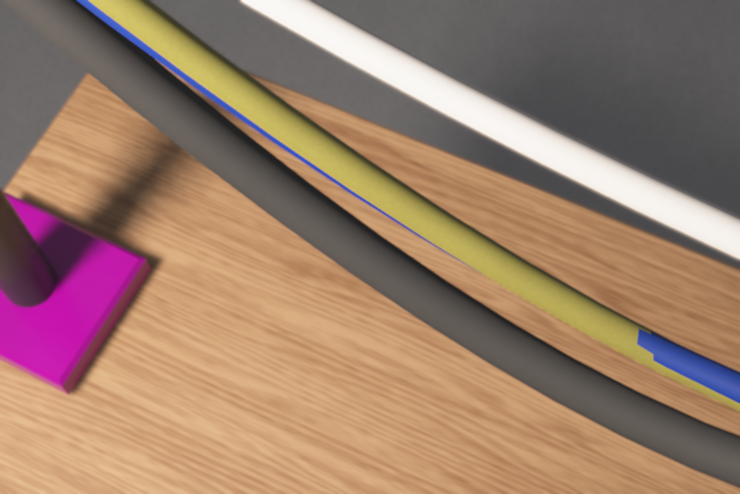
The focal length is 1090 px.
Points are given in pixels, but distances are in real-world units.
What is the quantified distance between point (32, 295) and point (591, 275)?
0.24 meters

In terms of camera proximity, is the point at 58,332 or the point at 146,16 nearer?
the point at 146,16

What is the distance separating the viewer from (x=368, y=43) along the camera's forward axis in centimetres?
18.8

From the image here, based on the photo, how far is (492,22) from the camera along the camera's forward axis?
62.44 inches

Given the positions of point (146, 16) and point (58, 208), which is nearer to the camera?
point (146, 16)

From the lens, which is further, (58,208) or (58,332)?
(58,208)

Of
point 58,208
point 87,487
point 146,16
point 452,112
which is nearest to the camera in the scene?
point 452,112

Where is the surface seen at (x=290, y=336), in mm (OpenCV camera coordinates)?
(-34, 39, 470)

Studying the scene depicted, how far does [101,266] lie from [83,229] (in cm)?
2.1

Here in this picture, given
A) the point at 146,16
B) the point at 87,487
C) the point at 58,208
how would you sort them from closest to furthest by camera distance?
the point at 146,16, the point at 87,487, the point at 58,208

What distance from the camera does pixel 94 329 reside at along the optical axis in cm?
45.7

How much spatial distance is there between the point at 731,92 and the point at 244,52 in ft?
2.27

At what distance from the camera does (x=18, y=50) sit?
157.7 cm

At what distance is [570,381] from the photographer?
0.881 feet

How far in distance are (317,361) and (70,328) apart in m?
0.10

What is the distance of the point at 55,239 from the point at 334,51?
315mm

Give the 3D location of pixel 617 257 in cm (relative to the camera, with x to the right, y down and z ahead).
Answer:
(11.0, 0.5, 48.4)

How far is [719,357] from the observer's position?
18.21 inches

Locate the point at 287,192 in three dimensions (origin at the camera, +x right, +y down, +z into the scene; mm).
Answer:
(-19, -13, 254)

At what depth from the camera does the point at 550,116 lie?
59.62 inches

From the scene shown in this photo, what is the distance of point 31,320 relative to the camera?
0.46m

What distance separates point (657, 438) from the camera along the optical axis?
0.27m
